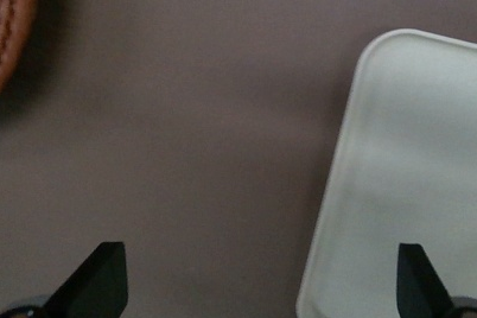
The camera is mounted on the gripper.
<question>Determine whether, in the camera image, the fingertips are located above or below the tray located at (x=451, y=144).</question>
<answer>Below.</answer>
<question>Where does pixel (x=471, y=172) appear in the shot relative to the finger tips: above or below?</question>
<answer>Above.</answer>
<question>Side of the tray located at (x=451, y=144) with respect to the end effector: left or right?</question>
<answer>Right.</answer>
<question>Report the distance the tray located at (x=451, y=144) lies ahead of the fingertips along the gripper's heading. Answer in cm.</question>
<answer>17.3 cm.</answer>
